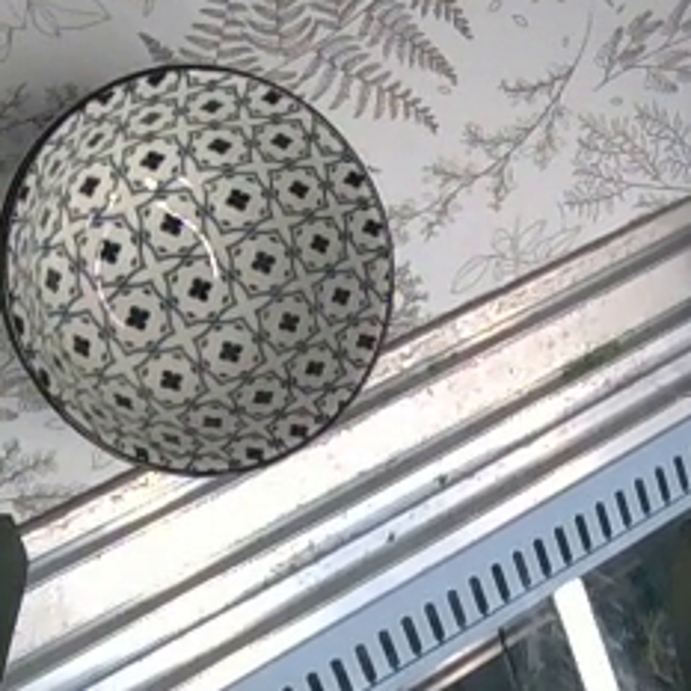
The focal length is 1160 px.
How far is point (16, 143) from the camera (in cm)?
36.5
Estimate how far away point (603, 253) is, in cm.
47.2
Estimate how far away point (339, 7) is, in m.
0.406
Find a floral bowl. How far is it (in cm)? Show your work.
Position in the image: (194, 250)
Opposite edges: (195, 66), (195, 473)
Span in pixels = 473 - 66 = 407 px
Physical span: about 11.2 cm
Depth = focal length * physical span / span in pixels = 1160 * 11.2 / 407 = 31.9 cm
